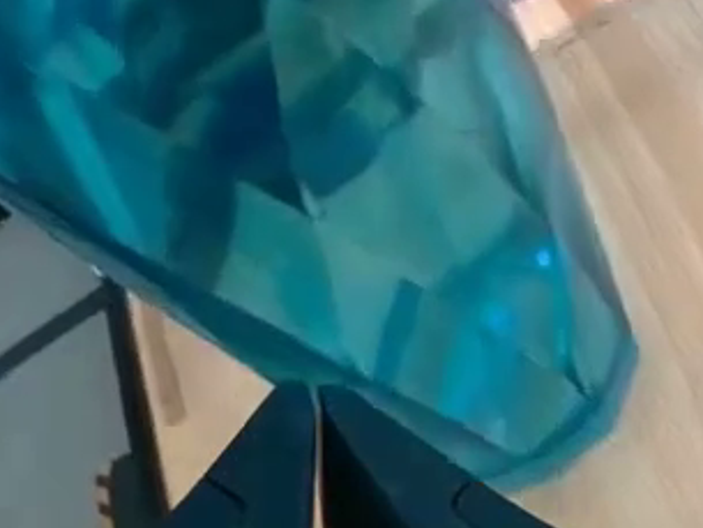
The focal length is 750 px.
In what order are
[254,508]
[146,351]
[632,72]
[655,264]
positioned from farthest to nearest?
[146,351] → [632,72] → [655,264] → [254,508]

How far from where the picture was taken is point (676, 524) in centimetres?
16.1

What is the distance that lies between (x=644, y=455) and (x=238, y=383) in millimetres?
267

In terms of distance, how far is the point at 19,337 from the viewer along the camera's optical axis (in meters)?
1.81

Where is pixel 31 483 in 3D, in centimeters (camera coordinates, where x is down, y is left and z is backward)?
(48.8, 71.4, -158.5)

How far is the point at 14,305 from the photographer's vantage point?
1871 millimetres

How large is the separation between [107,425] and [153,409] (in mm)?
1224

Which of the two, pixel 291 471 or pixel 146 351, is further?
pixel 146 351

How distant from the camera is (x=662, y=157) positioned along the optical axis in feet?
0.64

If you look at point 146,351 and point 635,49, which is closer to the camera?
point 635,49

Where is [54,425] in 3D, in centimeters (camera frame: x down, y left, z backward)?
(36.6, 67.5, -162.5)

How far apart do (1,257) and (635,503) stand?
2092mm

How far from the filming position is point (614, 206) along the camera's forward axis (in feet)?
0.64

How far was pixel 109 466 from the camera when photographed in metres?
1.50

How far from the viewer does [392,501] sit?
0.231 feet

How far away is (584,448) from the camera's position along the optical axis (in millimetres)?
173

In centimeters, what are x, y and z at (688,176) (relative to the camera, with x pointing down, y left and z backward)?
(-2.1, -7.9, -19.0)

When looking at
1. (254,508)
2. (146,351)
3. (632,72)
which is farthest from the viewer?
(146,351)

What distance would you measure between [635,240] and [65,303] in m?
1.77

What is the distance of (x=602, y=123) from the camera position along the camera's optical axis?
0.673 feet

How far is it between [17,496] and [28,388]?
258 millimetres

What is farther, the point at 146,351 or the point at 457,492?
the point at 146,351

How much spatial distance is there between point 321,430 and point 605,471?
10.2 cm
